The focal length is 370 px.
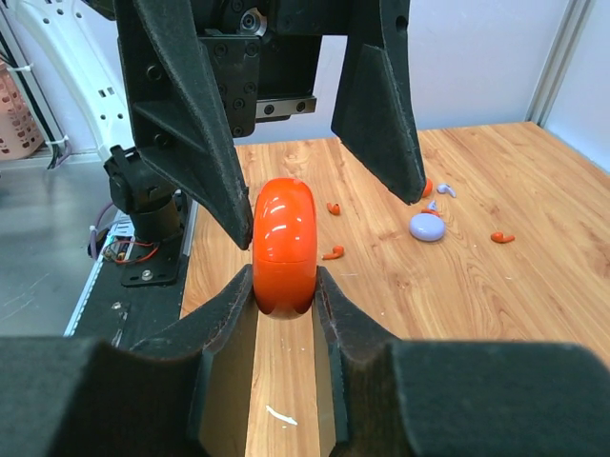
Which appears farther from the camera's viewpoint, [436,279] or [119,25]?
[436,279]

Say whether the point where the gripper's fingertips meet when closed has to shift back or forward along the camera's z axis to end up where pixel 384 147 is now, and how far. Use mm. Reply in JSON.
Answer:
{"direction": "forward", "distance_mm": 27}

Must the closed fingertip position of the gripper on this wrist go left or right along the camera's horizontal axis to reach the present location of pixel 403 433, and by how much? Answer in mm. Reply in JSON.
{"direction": "right", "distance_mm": 16}

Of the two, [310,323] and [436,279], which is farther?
[436,279]

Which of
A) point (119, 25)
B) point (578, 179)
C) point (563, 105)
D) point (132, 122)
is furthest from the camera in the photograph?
point (563, 105)

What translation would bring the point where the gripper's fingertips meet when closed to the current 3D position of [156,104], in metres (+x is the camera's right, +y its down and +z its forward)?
(-0.055, -0.071, 0.007)

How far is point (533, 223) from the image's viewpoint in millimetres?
546

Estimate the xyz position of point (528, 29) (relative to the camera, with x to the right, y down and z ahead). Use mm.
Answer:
(441, -383, 715)

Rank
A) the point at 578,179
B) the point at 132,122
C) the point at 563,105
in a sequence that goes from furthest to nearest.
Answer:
the point at 563,105
the point at 578,179
the point at 132,122

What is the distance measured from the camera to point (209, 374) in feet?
0.213

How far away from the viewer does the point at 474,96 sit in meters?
0.790

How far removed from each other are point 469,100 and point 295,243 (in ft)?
2.694

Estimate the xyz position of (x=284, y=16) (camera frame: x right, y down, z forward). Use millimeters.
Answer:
(-8, -93, 164)

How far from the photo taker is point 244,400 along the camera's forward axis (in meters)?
0.107

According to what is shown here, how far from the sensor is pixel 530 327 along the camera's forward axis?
16.15 inches

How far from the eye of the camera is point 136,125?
159mm

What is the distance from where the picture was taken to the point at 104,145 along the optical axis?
16.66 inches

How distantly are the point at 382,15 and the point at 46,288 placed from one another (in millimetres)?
508

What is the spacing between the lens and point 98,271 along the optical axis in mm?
492

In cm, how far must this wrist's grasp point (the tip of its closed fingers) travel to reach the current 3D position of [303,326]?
28.7

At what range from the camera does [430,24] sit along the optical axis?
0.687 metres

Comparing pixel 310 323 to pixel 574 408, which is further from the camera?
pixel 310 323

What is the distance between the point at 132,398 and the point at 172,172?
5.04 inches

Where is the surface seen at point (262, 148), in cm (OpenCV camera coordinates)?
(-8.1, -15.9, 75.4)

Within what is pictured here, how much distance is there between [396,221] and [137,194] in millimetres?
361

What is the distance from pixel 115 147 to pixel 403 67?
1.205 ft

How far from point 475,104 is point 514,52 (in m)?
0.116
